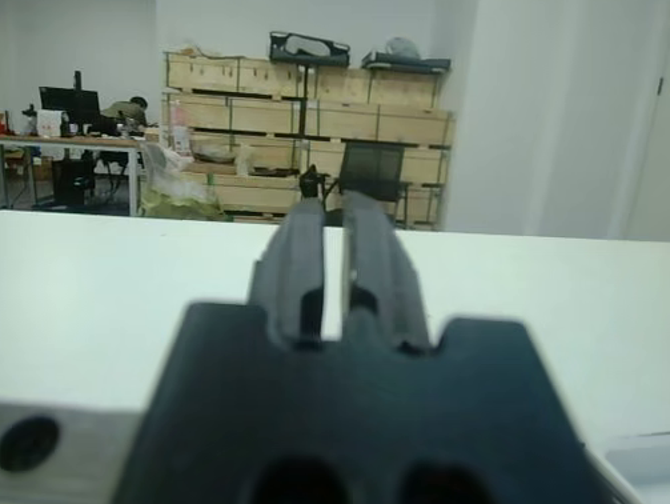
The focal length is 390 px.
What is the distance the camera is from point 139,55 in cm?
370.7

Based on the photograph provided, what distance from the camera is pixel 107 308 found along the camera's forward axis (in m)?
0.33

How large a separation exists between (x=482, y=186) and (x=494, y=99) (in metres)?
0.55

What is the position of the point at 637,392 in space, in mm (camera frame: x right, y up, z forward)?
(207, -96, 273)

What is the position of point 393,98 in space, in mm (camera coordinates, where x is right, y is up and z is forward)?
(410, 1078, 2719)

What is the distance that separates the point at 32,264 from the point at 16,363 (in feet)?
0.69

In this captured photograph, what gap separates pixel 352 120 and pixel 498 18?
1.07 metres

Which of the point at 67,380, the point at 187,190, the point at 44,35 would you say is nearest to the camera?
the point at 67,380

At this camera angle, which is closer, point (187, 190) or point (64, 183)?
point (187, 190)

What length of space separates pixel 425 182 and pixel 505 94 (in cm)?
73.2

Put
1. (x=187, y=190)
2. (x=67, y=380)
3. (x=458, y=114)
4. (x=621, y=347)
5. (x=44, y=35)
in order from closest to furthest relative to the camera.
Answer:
1. (x=67, y=380)
2. (x=621, y=347)
3. (x=187, y=190)
4. (x=458, y=114)
5. (x=44, y=35)

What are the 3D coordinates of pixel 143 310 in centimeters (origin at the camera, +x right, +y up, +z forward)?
(-16.1, -4.9, 32.9)

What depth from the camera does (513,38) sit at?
2.41m

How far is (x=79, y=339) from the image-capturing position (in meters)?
0.28

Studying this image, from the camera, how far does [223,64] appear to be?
7.980ft

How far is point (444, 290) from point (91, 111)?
3143 millimetres

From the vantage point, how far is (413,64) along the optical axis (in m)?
2.61

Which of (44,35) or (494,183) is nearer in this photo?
(494,183)

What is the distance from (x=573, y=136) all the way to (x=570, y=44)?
1.877 ft

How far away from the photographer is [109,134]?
279.0 cm

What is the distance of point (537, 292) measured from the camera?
453 mm

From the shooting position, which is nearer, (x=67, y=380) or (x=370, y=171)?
(x=67, y=380)

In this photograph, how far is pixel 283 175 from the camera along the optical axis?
260.0 centimetres
